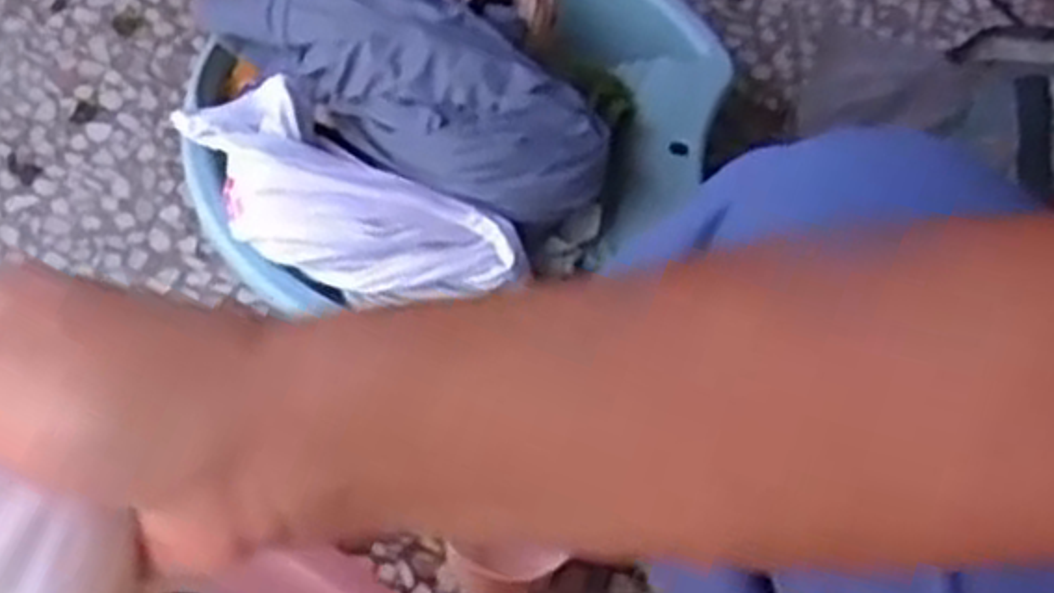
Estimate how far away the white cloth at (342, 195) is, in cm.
75.9
